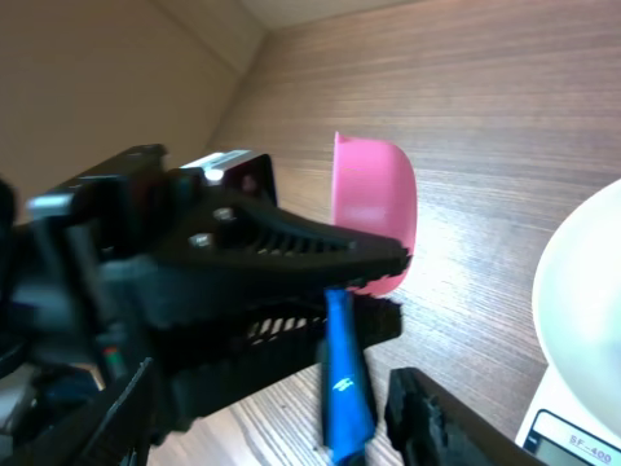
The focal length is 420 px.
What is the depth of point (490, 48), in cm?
47.2
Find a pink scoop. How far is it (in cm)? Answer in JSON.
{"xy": [375, 185], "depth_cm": 15.3}
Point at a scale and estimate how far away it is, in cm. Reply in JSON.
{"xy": [562, 434], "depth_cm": 28.3}
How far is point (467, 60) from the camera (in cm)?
48.8
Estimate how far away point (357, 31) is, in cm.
65.9
